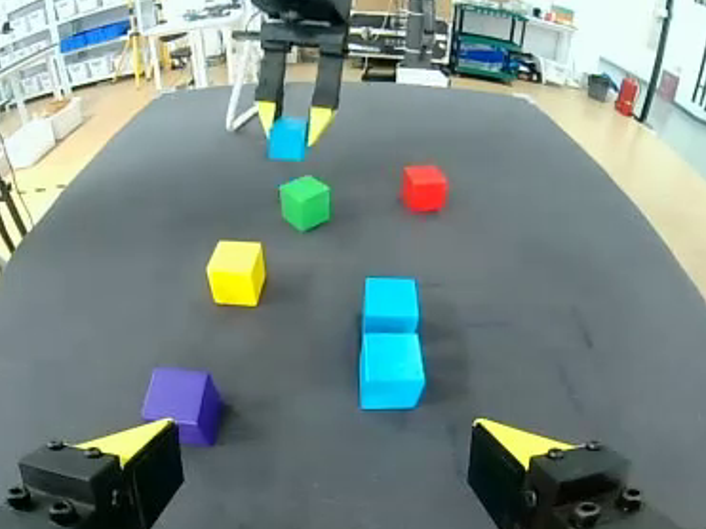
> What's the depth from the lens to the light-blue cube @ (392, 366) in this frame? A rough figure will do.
20 centimetres
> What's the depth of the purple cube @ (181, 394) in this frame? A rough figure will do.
18 centimetres
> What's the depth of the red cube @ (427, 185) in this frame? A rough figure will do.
33 centimetres
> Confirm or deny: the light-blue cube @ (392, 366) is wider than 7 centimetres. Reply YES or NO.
NO
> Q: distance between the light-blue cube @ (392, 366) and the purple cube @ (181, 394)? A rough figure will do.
11 centimetres
